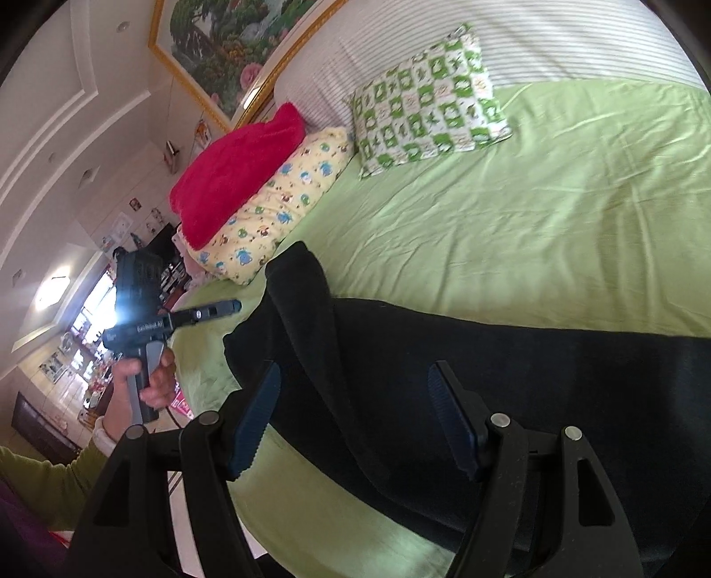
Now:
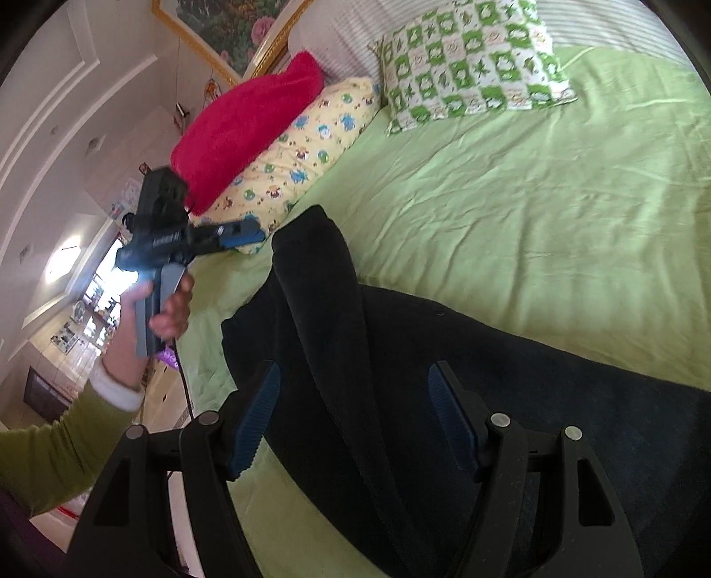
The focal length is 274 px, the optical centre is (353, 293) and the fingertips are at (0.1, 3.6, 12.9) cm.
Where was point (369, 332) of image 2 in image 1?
[340, 333]
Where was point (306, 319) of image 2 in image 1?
[297, 331]
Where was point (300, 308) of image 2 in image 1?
[292, 323]
